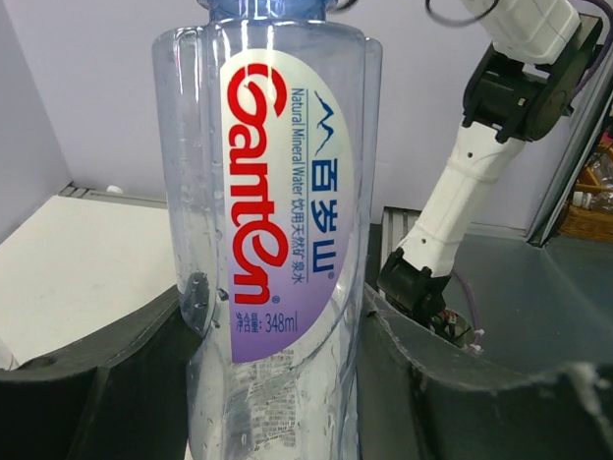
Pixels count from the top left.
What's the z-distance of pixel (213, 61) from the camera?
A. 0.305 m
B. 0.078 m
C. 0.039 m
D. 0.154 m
B
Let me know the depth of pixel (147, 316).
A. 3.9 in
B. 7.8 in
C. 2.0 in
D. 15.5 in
A
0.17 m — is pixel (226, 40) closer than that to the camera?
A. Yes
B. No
A
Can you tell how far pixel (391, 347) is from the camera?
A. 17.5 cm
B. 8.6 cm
B
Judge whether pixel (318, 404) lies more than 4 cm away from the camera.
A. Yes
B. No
A
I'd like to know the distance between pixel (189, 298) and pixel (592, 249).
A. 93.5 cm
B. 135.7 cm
A
